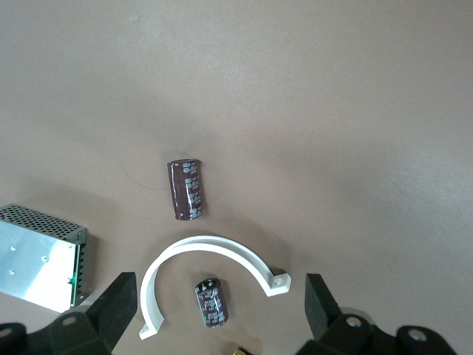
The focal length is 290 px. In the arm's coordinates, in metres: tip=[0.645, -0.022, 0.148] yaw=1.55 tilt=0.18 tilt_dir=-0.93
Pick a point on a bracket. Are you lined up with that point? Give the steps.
Bracket: at (210, 248)
Where the gripper would land: (249, 209)
Error right in the picture ≈ -0.041 m
Error up in the picture ≈ -0.038 m
Picture right, in the arm's axes = (cos(yaw), sin(yaw)) = (cos(1.55), sin(1.55)) = (0.021, 1.000)
Picture up, in the arm's axes = (-sin(yaw), cos(yaw)) = (-1.000, 0.021)
Move = error right × picture right + error up × picture up = -0.041 × (0.021, 1.000) + (-0.038) × (-1.000, 0.021) = (0.037, -0.042) m
Target = tip + move = (0.645, -0.022) + (0.037, -0.042) = (0.682, -0.064) m
Distance to move = √(0.037² + (-0.042)²) = 0.056 m
Lined up (within 0.02 m)? 0.056 ≥ 0.02, so no
